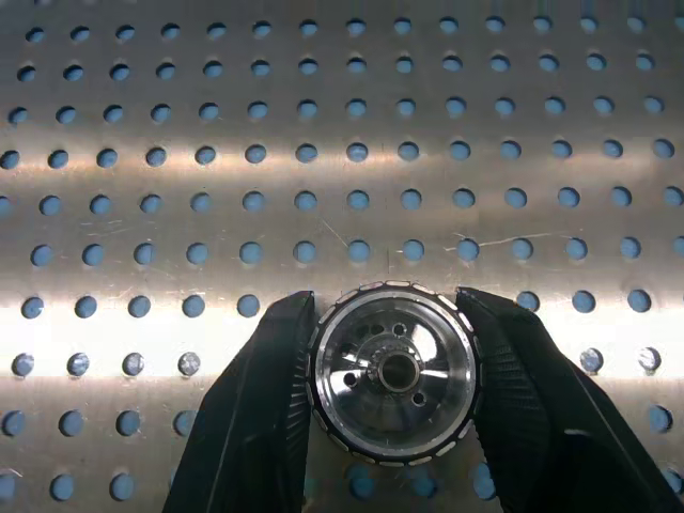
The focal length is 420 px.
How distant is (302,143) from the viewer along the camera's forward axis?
0.461ft

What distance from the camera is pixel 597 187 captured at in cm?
13.5

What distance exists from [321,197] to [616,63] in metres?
0.12

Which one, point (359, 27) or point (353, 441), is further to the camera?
point (359, 27)

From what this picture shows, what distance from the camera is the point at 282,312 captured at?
92 millimetres

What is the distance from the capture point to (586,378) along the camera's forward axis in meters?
0.07

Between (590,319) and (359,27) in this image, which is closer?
(590,319)

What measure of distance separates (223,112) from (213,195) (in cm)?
3.2

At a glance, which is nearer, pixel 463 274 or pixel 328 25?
pixel 463 274

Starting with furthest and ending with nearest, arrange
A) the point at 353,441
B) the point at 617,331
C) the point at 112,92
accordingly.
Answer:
the point at 112,92 → the point at 617,331 → the point at 353,441

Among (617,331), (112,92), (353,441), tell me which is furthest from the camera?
(112,92)

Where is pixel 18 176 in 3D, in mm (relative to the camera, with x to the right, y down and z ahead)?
(-105, -27, 138)

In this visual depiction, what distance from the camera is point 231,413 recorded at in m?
0.06

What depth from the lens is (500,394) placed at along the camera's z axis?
3.07 inches

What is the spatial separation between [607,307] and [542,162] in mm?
50

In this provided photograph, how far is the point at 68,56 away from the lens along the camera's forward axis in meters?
0.15

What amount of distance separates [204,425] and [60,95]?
144 millimetres

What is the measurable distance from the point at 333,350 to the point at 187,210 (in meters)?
0.07

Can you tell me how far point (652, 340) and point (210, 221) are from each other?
135 mm

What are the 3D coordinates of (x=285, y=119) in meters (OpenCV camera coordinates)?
(-0.017, -0.047, 0.144)

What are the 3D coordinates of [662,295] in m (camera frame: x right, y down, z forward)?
(0.096, 0.011, 0.123)

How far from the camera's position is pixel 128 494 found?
0.352ft

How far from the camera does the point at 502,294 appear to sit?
4.88 inches
